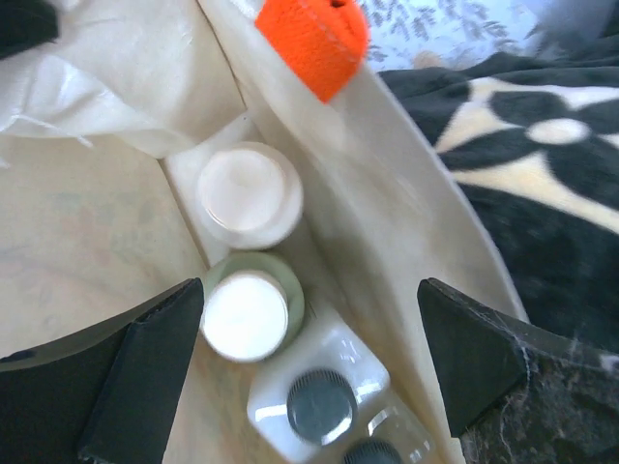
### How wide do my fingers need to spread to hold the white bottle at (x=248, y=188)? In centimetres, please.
A grasp on the white bottle at (x=248, y=188) requires a jaw opening of about 6.1 centimetres.

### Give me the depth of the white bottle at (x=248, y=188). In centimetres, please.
In camera coordinates, the white bottle at (x=248, y=188) has a depth of 21.0 centimetres.

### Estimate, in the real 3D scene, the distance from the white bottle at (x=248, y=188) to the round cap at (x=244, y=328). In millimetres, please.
The segment joining the white bottle at (x=248, y=188) and the round cap at (x=244, y=328) has a length of 77 millimetres.

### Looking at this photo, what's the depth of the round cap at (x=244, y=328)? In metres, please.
The camera is separated from the round cap at (x=244, y=328) by 0.208 metres.

